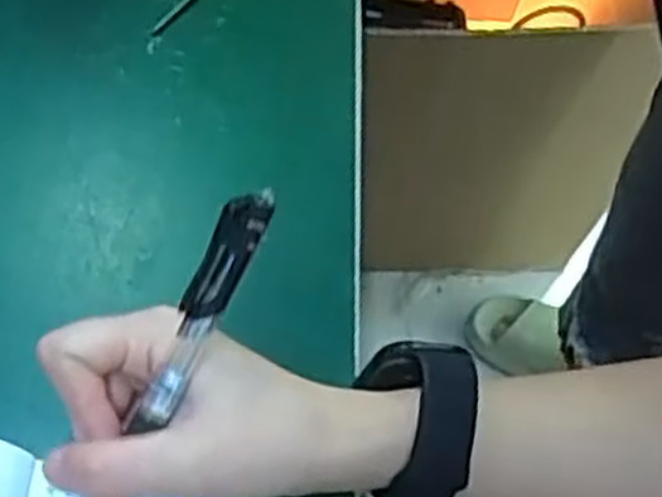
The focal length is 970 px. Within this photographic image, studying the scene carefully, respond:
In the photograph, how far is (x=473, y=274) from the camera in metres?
1.268

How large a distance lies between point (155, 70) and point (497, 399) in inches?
9.10

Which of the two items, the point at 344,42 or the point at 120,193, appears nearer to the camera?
the point at 120,193

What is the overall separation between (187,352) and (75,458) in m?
0.052

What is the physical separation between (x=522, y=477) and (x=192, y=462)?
0.476 feet

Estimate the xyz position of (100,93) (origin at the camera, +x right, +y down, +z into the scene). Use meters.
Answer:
(-0.112, -0.075, 0.472)

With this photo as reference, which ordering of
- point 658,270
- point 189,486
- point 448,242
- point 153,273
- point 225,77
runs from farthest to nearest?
point 448,242
point 658,270
point 225,77
point 153,273
point 189,486

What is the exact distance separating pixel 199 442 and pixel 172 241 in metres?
0.140

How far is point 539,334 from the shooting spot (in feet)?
3.872

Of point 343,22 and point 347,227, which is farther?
point 343,22

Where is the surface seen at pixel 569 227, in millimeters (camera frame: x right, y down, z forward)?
(275, -21, 1200)

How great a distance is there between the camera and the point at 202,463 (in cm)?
31.9

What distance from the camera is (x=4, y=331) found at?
0.404 metres

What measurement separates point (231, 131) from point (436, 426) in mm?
182

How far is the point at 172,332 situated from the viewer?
330mm

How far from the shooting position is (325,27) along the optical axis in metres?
0.518

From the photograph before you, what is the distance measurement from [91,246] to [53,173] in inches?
1.73

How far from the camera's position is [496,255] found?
1245 mm

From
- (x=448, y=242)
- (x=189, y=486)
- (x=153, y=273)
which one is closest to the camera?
(x=189, y=486)

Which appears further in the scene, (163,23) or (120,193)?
(163,23)

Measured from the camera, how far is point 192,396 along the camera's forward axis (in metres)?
0.332

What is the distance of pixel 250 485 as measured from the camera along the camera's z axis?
33.1 cm

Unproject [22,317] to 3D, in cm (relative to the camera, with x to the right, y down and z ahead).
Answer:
(-13.4, 2.9, 40.8)
